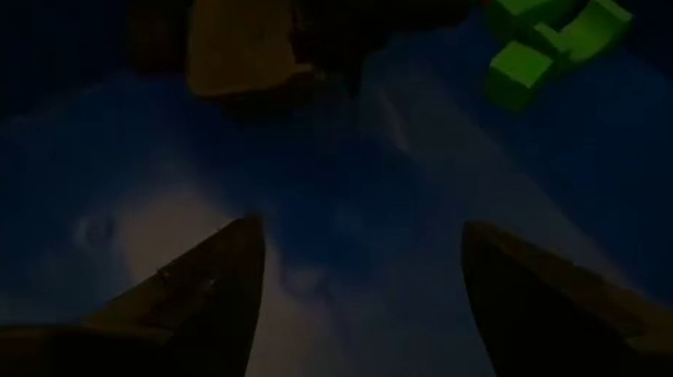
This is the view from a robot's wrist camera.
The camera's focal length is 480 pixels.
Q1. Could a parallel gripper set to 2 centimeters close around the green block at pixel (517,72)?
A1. No

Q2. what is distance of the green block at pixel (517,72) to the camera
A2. I'd estimate 30 centimeters.

